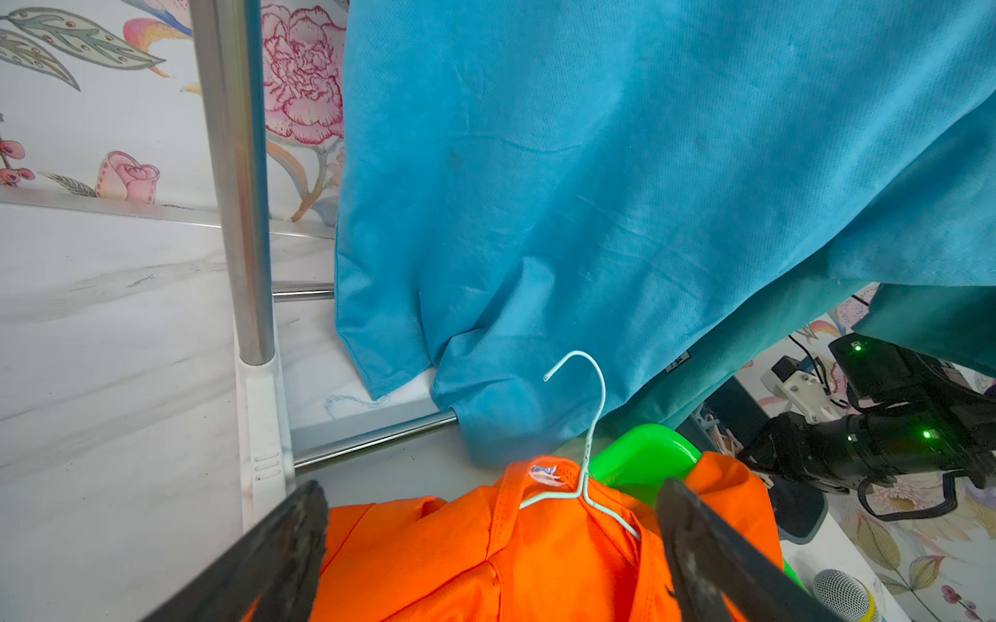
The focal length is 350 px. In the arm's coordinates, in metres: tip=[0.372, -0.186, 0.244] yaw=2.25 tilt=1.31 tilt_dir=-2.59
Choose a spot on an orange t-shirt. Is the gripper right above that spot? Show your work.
Orange t-shirt: pixel (427, 558)
Going straight down, the gripper lands at: (396, 584)
Error right in the picture ≈ 0.012 m
Error up in the picture ≈ 0.011 m
Picture right, in the arm's axes = (cos(yaw), sin(yaw)) = (cos(2.25), sin(2.25)) = (-0.628, 0.778)
Picture up, in the arm's axes = (-sin(yaw), cos(yaw)) = (-0.778, -0.628)
Move = error right · picture right + error up · picture up = 0.012 · (-0.628, 0.778) + 0.011 · (-0.778, -0.628) = (-0.016, 0.002) m
Target = tip + move = (0.372, -0.186) + (-0.016, 0.002) = (0.356, -0.184) m
Distance to move = √((-0.016)² + 0.002²) = 0.016 m
Lined up (within 0.02 m)? 0.016 < 0.02, so yes
